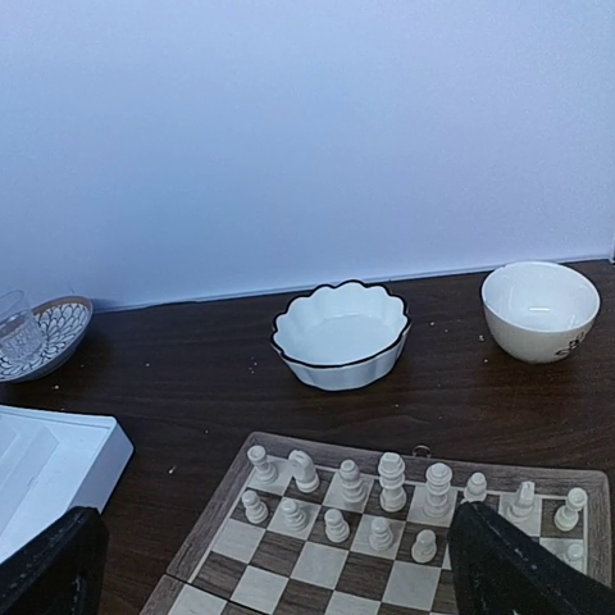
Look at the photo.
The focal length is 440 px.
lateral offset of the plain white bowl located at [542, 306] from the gripper fingers? Roughly is fine. Use a full sentence. -> Lining my fingers up with the plain white bowl located at [542, 306] takes a sideways move of 28 cm to the right.
Would the hand remain short of the board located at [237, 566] following a 5 cm forward move along its axis? (yes/no) -> yes
Give the two-axis move, ignoring depth, that centers the gripper on the board. Roughly is fine. Use a full sentence. -> The gripper is lined up with the board once it moves 2 cm to the left and 18 cm down.
How far forward, along the gripper's axis, is the plain white bowl located at [542, 306] from the tips of the jaws? Roughly is fine. Use a full sentence. -> Ignoring sideways offset, the plain white bowl located at [542, 306] is ahead of the fingertips along the approach axis by 29 cm.
